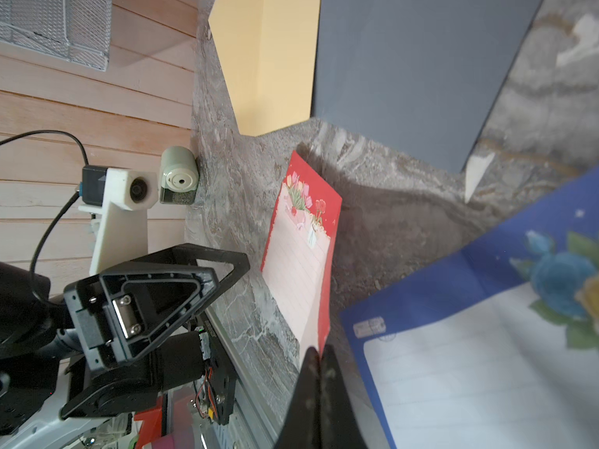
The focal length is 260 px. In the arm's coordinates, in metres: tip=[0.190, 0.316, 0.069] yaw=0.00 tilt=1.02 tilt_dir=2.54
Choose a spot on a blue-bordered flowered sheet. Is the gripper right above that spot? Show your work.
Blue-bordered flowered sheet: at (489, 366)
Where the gripper would land: (414, 326)
Offset right in the image ~ 0.032 m
Offset up in the image ~ -0.005 m
Image right, in the arm's axes = (cos(yaw), sin(yaw)) = (cos(0.00), sin(0.00)) = (1.000, 0.000)
Image up, in the arm's axes = (-sin(yaw), cos(yaw)) = (0.000, 1.000)
Move = offset right * image right + offset up * image up = 0.032 * (1.000, 0.000) + (-0.005) * (0.000, 1.000) = (0.032, -0.005) m
Goal = tip + move = (0.190, 0.316) + (0.032, -0.005) = (0.222, 0.311) m
Distance to move = sqrt(0.032**2 + (-0.005)**2) = 0.032 m
Lined up (within 0.02 m)? 0.032 >= 0.02, so no
